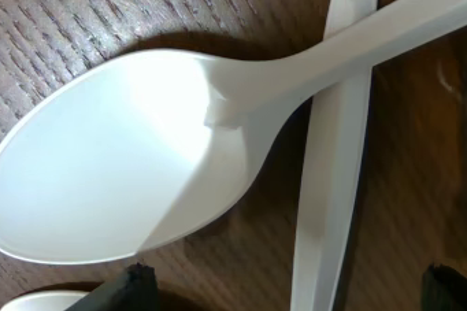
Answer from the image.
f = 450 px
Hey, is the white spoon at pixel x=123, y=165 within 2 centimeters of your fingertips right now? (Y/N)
N
